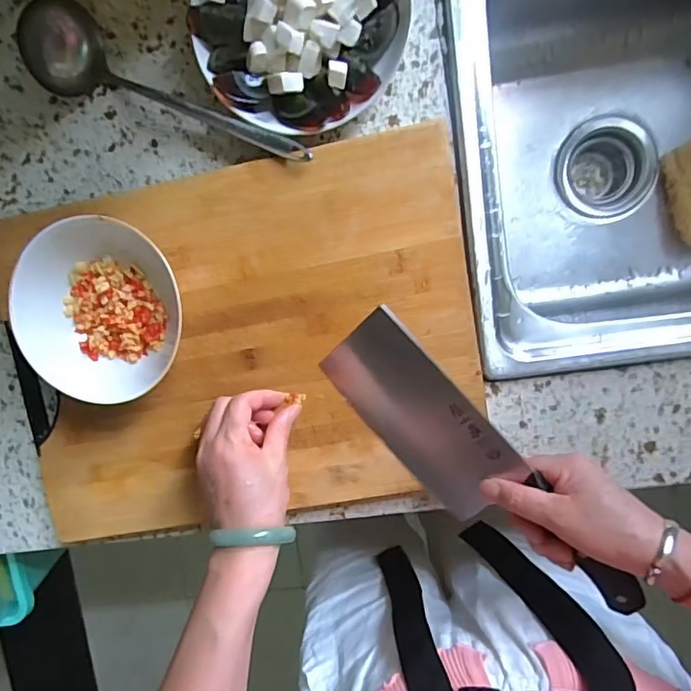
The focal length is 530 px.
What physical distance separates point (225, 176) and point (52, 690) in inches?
58.97

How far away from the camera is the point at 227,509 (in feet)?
1.214

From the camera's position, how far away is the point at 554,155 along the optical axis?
67.2cm

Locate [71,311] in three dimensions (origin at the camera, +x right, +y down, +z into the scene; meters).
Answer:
(-0.227, -0.026, 0.418)

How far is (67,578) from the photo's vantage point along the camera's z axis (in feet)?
4.172

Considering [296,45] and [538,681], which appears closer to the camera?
[538,681]

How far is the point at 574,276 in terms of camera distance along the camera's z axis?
2.208 ft

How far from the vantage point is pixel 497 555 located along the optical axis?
0.524 meters

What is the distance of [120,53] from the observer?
0.456 metres

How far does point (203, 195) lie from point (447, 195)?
19.7 centimetres

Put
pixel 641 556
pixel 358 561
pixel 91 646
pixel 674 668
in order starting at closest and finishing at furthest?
pixel 641 556 → pixel 674 668 → pixel 358 561 → pixel 91 646

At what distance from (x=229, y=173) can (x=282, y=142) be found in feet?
0.162

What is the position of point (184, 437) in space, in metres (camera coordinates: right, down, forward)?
(-0.145, 0.084, 0.452)

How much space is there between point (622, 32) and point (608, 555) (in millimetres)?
577

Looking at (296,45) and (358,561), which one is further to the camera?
(358,561)

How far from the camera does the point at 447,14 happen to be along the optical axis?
0.454m

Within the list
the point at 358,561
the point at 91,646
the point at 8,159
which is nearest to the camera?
the point at 8,159

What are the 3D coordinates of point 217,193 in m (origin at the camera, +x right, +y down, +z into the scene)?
(-0.108, -0.121, 0.439)

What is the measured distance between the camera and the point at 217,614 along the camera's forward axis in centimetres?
34.1

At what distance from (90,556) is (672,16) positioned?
1527 millimetres

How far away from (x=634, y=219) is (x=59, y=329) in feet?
2.086

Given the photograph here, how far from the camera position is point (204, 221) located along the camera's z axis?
1.444ft

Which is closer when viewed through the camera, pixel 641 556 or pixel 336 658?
pixel 641 556
